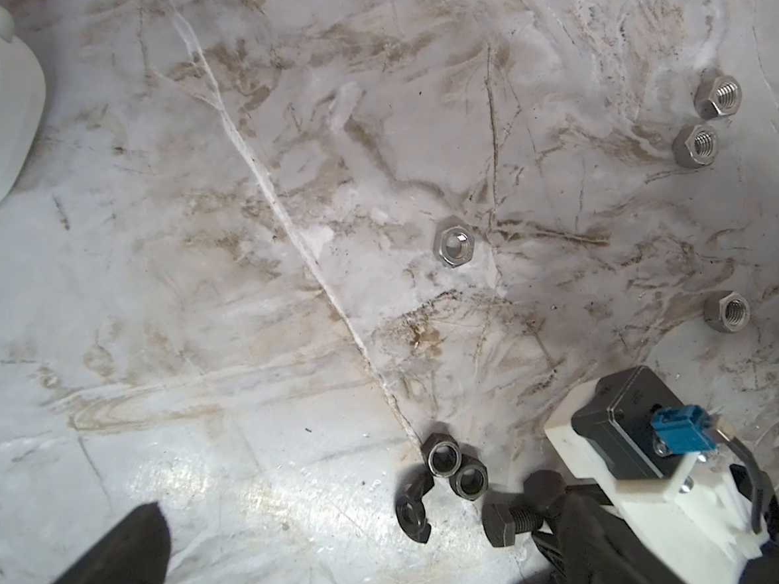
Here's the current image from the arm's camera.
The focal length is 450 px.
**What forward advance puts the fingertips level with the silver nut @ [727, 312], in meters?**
0.197 m.

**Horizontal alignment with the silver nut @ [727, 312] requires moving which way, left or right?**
Right.

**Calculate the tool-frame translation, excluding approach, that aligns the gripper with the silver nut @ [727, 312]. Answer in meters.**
Right: 0.247 m; down: 0.068 m.

